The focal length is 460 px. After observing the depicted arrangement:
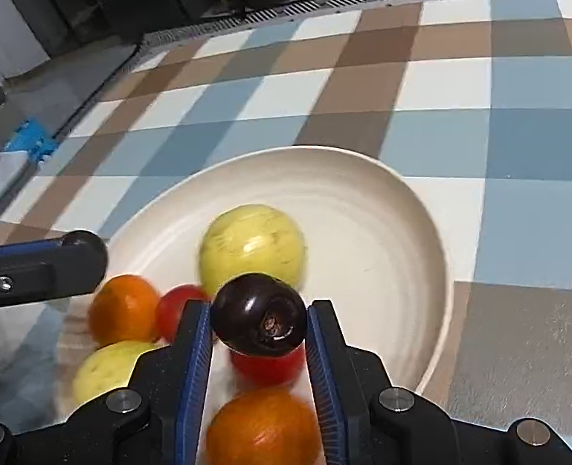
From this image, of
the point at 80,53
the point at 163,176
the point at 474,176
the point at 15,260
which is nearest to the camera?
the point at 15,260

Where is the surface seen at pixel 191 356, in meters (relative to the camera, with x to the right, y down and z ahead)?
(-0.020, 0.027, 0.097)

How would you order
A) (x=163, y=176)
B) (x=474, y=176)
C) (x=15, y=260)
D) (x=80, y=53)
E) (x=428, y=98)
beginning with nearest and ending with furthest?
(x=15, y=260)
(x=474, y=176)
(x=428, y=98)
(x=163, y=176)
(x=80, y=53)

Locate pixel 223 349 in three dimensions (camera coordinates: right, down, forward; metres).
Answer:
(-0.029, 0.056, 0.211)

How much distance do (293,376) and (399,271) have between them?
6.8cm

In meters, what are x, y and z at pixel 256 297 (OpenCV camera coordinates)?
(-0.007, 0.017, 0.118)

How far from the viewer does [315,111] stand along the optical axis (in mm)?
326

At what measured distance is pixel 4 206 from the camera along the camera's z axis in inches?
28.26

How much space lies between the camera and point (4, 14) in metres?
2.445

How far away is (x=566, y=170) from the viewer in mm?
208

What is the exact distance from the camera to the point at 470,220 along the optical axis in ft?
0.700

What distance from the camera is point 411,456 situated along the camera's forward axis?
0.217ft

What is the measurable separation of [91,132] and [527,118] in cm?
41.9

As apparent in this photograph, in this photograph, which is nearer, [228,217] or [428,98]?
[228,217]

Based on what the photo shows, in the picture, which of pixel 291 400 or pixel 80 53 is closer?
pixel 291 400

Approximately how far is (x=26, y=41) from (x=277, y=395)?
10.994 ft

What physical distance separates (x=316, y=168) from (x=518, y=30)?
0.218 m

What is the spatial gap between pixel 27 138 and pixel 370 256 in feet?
4.194

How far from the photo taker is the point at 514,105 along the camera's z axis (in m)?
0.255

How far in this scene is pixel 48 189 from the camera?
0.408 metres

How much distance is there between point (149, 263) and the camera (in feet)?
0.864
